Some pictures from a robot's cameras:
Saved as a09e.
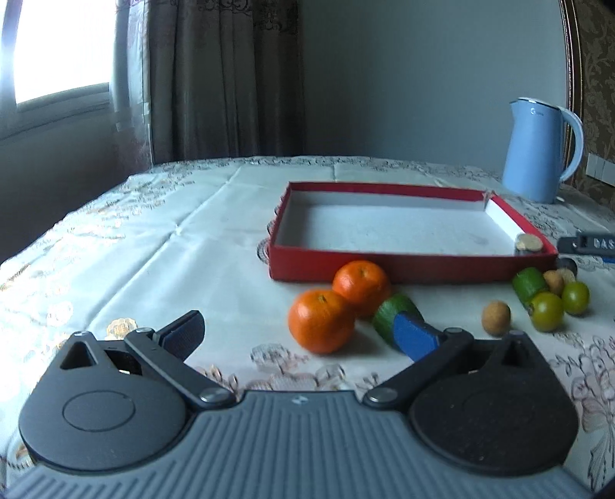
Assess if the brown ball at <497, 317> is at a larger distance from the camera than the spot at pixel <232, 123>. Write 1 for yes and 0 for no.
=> 0
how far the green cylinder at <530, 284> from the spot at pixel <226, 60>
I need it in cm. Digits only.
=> 103.3
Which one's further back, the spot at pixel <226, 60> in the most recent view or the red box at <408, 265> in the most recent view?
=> spot at pixel <226, 60> in the most recent view
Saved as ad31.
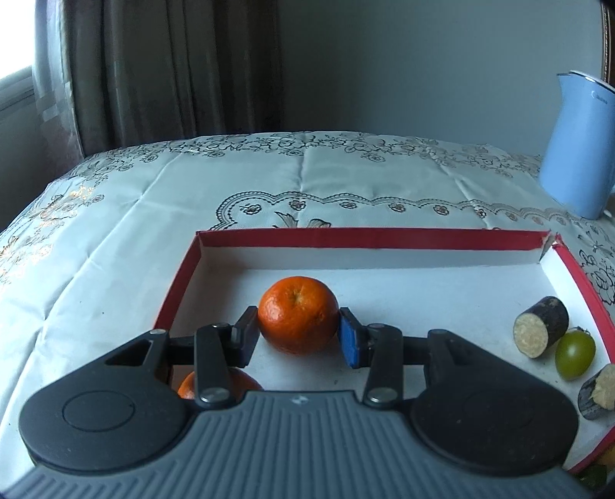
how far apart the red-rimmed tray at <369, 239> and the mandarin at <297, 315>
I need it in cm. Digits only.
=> 9.6
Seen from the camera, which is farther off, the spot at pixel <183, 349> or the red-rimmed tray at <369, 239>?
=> red-rimmed tray at <369, 239>
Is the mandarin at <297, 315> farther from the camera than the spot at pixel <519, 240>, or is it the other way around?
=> spot at pixel <519, 240>
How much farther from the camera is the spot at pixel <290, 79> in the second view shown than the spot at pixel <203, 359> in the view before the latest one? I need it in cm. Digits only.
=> 87.0
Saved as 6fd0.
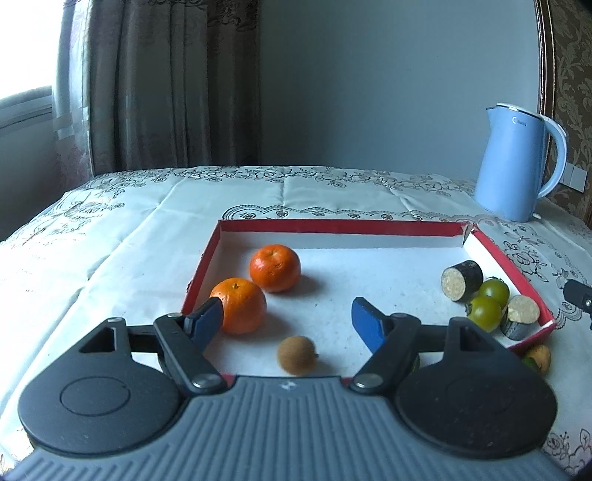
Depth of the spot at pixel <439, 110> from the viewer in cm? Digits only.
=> 92.9
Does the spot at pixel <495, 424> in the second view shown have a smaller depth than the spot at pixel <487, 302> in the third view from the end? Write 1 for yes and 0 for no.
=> 1
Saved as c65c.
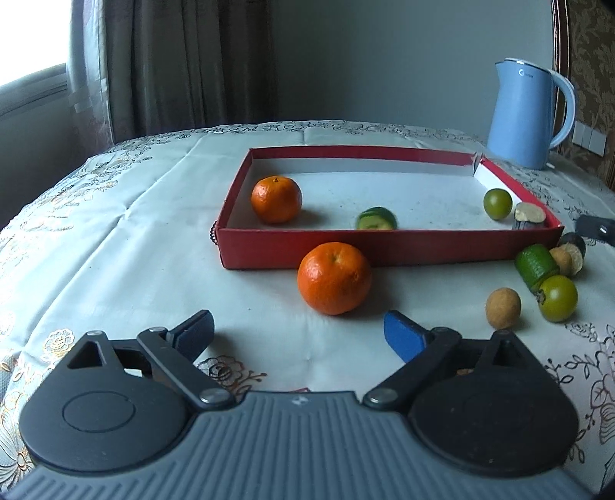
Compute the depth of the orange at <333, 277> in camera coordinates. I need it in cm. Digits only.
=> 15.4
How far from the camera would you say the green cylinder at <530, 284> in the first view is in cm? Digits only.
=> 19.4
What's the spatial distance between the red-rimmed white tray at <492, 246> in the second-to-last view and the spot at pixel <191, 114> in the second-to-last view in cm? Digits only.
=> 92.3
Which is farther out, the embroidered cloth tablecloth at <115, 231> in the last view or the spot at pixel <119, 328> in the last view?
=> embroidered cloth tablecloth at <115, 231> in the last view
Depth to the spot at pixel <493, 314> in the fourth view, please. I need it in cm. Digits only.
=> 14.2
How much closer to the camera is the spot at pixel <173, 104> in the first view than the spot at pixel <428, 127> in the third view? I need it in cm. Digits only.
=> 25.8
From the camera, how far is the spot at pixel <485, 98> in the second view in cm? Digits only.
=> 76.5
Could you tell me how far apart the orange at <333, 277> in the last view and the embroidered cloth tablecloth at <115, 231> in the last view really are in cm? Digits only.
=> 22.9
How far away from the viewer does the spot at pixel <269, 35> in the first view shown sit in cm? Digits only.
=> 102.4
